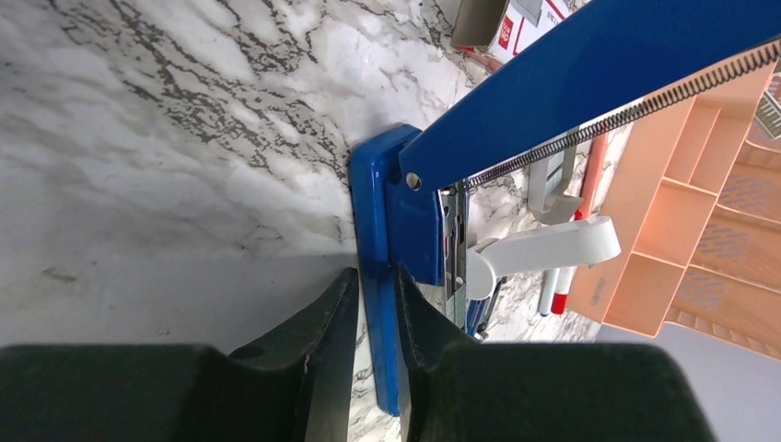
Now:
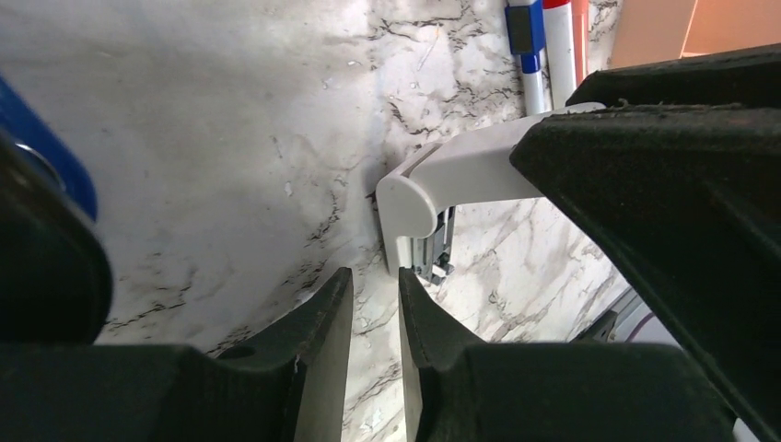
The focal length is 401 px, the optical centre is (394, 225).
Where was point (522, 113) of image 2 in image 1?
[543, 275]
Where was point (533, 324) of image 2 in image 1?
hidden
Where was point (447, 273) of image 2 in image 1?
hidden
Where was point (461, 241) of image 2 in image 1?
hidden
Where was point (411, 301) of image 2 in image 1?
on the gripper
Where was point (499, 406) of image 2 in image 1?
on the gripper
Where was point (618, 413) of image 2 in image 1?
on the gripper
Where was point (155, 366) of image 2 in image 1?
on the gripper
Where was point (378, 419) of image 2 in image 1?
out of view
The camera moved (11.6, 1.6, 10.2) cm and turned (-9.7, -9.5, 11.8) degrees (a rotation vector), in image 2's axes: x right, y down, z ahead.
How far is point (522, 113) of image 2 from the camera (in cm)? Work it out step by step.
Match in image 1: (543, 275)
Lens distortion: small
Without the rotation = (543, 275) rotated by (9.7, 9.5, -11.8) degrees = (625, 167)
Parallax in x = 625 - 522 = 103 px
Pixels from centre = 625 - 394 = 231 px
Depth = (focal length · move right - pixels from centre · move ahead) / parallax = (401 · 11.6 - 231 · 10.2) / 103 = (4651.6 - 2356.2) / 103 = 2295.4 / 103 = 22.3 cm
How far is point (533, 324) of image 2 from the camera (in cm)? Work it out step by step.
Match in image 1: hidden, so can't triangulate
Depth by eye ≈ 33.1 cm
